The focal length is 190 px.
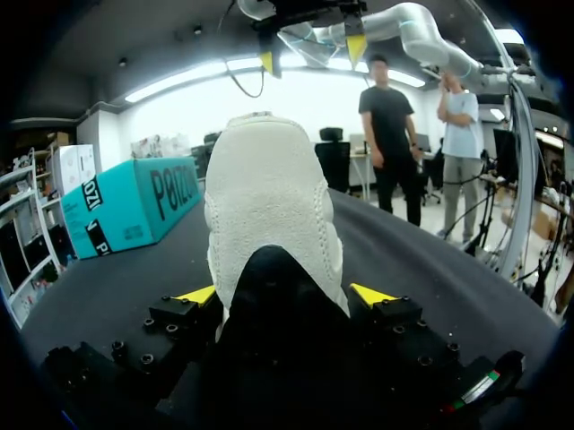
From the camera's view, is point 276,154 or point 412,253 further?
point 412,253

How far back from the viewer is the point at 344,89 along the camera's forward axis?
283.5 cm

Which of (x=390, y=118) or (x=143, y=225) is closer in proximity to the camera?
(x=143, y=225)

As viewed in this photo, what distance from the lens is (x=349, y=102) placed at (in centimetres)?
294.0

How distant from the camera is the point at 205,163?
8.195ft

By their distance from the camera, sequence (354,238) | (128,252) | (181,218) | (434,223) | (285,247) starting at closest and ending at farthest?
(285,247) → (354,238) → (128,252) → (181,218) → (434,223)

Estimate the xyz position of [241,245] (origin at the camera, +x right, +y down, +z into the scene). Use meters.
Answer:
(-0.018, 0.010, 0.075)

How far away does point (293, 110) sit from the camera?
2.85 m

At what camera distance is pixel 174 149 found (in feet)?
8.04

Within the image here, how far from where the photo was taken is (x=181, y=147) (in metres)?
2.46

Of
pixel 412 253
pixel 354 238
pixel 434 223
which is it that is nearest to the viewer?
pixel 412 253

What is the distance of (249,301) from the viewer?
0.215 ft

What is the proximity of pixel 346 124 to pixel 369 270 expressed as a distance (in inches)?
140.88

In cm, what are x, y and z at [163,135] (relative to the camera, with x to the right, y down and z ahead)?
(-214.4, -146.0, 253.7)

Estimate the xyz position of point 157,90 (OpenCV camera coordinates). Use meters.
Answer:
(-2.140, -2.140, 2.002)

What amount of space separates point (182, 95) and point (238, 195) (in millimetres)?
3643

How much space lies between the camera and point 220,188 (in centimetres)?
7.7

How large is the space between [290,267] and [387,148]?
1345 mm

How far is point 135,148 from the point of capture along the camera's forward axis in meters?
2.47

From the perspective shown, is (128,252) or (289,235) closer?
(289,235)

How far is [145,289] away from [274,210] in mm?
193

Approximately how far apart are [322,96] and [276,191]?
3.59m

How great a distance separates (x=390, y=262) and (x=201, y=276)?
19.4 centimetres
